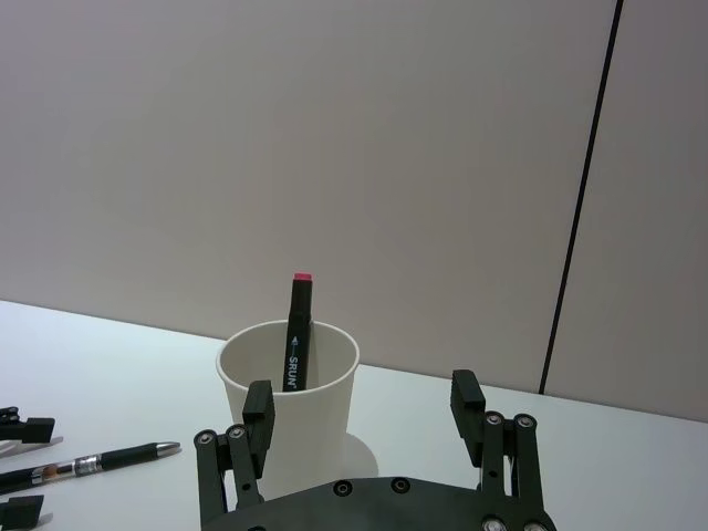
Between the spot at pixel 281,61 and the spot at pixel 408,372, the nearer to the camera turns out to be the spot at pixel 281,61.
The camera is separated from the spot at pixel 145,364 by 455 mm.
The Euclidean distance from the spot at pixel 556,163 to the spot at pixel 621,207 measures 61 mm.
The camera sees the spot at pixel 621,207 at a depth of 338 mm.
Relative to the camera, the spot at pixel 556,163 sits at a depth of 340 mm.
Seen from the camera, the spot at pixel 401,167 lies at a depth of 376 mm.
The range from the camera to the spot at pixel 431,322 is 423 mm.
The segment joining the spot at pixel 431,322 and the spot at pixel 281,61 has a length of 273 mm.
